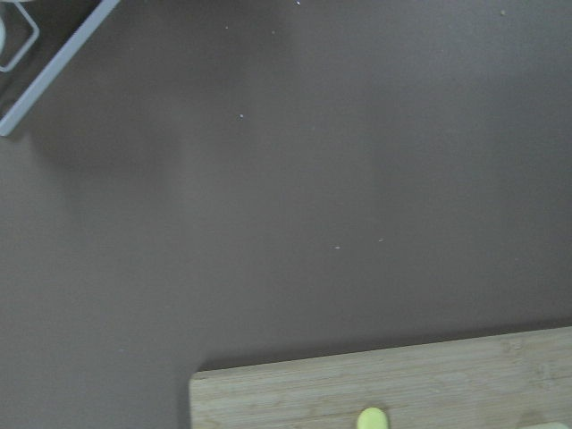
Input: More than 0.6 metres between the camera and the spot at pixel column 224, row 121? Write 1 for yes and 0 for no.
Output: 0
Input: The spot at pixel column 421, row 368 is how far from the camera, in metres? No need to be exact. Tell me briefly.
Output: The depth is 0.31 metres.
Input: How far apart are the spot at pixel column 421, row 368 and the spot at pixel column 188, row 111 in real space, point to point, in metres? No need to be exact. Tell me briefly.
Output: It's about 0.27 metres.
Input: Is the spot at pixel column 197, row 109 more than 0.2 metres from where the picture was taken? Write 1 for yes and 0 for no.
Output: 1
